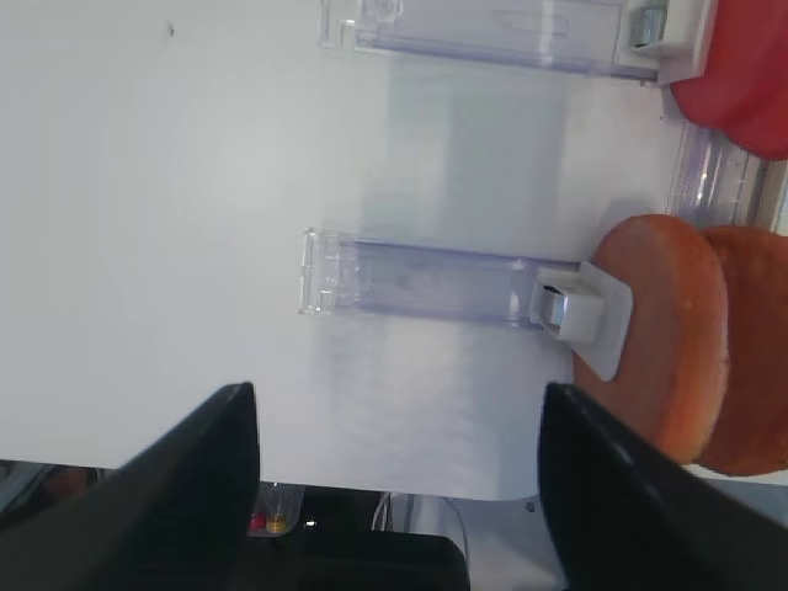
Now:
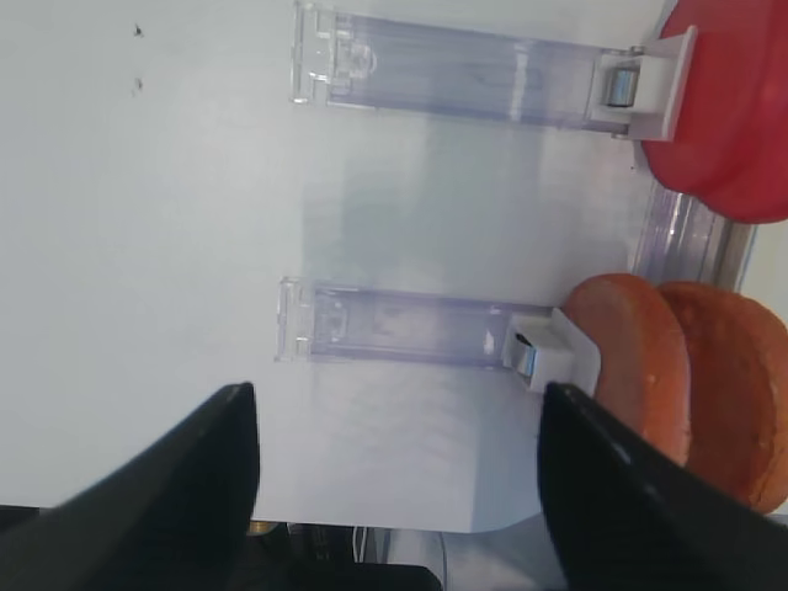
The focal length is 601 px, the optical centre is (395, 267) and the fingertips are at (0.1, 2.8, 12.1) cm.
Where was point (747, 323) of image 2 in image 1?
[784, 257]
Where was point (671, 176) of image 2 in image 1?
[701, 113]
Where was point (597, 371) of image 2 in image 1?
[630, 311]
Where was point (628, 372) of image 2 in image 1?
[663, 304]
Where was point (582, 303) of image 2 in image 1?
[613, 247]
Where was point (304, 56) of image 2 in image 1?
[333, 1]
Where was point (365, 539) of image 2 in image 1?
[386, 507]
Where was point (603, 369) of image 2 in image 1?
[636, 308]
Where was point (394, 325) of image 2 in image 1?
[419, 280]
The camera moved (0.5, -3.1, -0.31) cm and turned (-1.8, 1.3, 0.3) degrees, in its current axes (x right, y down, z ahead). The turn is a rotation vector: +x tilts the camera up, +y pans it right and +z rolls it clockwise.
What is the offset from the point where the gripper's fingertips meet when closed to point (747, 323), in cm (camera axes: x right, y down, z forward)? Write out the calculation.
Same point in image 1: (784, 257)
Lens distortion: small
Without the rotation = (784, 257) rotated by (1.8, -1.3, -0.3) degrees = (765, 236)
Shift in y = 236 − 323 = -87 px
Pixels from centre = 236 − 267 = -31 px
Depth = (focal length × move down − pixels from centre × move ahead) / shift = (601 × (-3.1) − (-31) × (-0.31)) / (-87) = (-1863.1 − 9.61) / (-87) = -1872.71 / (-87) = 21.5 cm
Right of the camera = (x − centre x) × depth / focal length = (747 − 395) × 21.5 / 601 = 12.6 cm
Down from the camera = (y − centre y) × depth / focal length = (323 − 267) × 21.5 / 601 = 2.0 cm
From the fingertips = (right, down, depth) − fingertips = (12.6, 2.0, 21.5) − (0.1, 2.8, 12.1) = (12.5, -0.8, 9.4) cm
Would closing now pinch that exact spot? no
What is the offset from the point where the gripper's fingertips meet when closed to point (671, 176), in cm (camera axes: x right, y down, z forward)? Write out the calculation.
Same point in image 1: (701, 113)
Lens distortion: small
Without the rotation = (701, 113) rotated by (1.8, -1.3, -0.3) degrees = (686, 93)
Shift in y = 93 − 176 = -83 px
Pixels from centre = 93 − 267 = -174 px
Depth = (focal length × move down − pixels from centre × move ahead) / shift = (601 × (-3.1) − (-174) × (-0.31)) / (-83) = (-1863.1 − 53.94) / (-83) = -1917.04 / (-83) = 23.1 cm
Right of the camera = (x − centre x) × depth / focal length = (671 − 395) × 23.1 / 601 = 10.6 cm
Down from the camera = (y − centre y) × depth / focal length = (176 − 267) × 23.1 / 601 = -3.5 cm
From the fingertips = (right, down, depth) − fingertips = (10.6, -3.5, 23.1) − (0.1, 2.8, 12.1) = (10.5, -6.3, 11.0) cm
Would closing now pinch that exact spot? no
